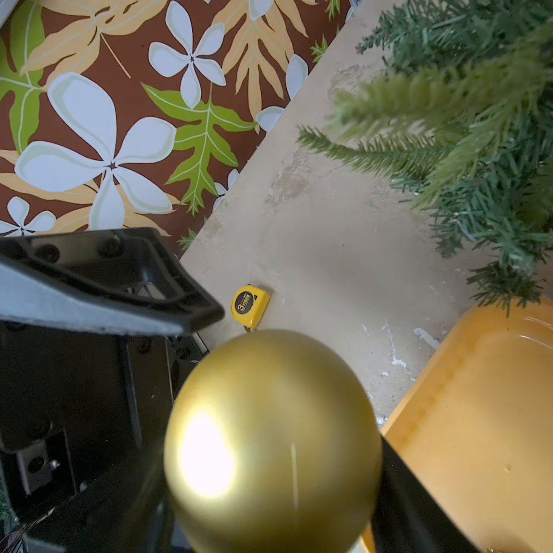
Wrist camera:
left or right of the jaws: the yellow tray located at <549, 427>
right

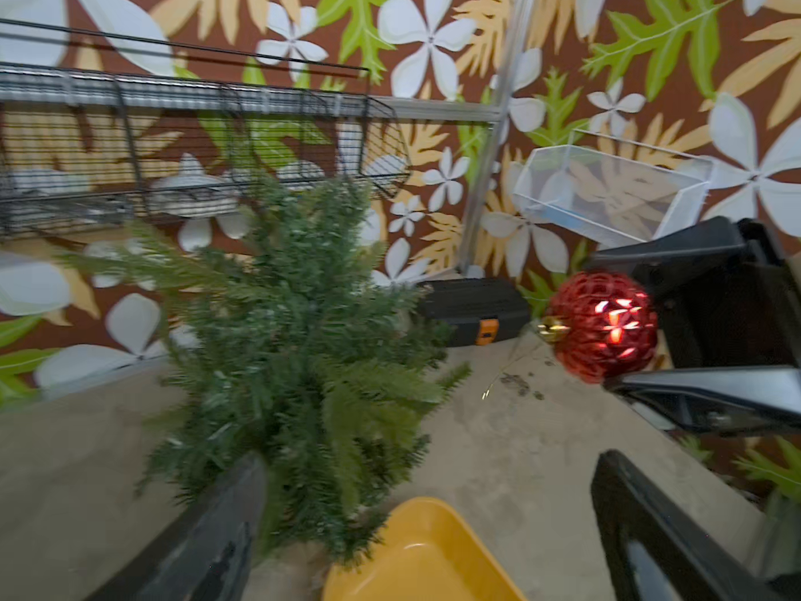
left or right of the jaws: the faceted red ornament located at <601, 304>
right

